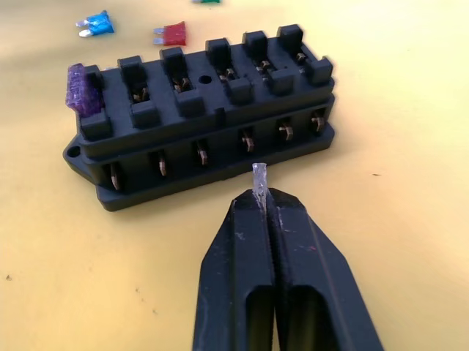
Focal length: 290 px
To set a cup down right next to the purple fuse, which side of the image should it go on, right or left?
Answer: Left
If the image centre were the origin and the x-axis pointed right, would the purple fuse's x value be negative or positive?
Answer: Negative
